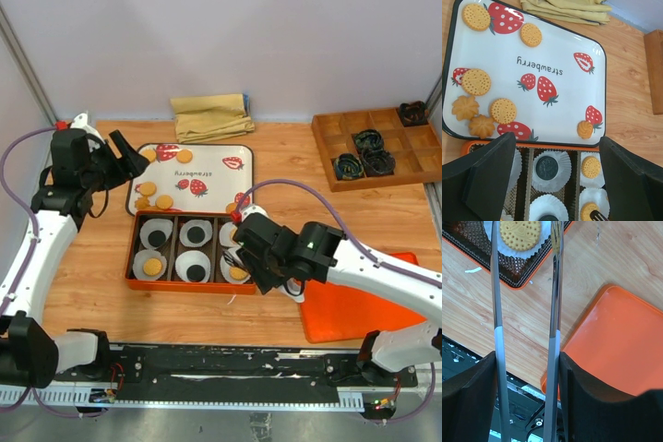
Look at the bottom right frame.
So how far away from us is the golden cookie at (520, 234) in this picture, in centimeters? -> 22.8
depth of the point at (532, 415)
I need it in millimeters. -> 361
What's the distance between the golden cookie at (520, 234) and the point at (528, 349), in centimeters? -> 16.2
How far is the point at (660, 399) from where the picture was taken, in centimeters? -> 3.4
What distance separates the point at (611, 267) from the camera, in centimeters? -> 27.5
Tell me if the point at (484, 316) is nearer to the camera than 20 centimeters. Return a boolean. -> false
